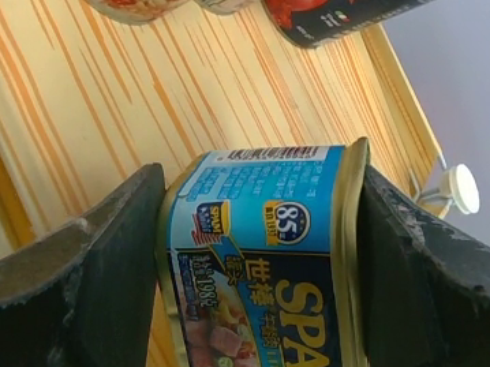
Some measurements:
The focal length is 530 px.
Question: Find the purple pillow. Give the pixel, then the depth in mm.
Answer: I can't see the purple pillow here.

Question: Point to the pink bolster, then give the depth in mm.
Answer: I don't see a pink bolster.

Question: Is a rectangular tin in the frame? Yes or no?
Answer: yes

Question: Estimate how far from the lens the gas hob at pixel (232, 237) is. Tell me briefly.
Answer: I don't see any gas hob in this image.

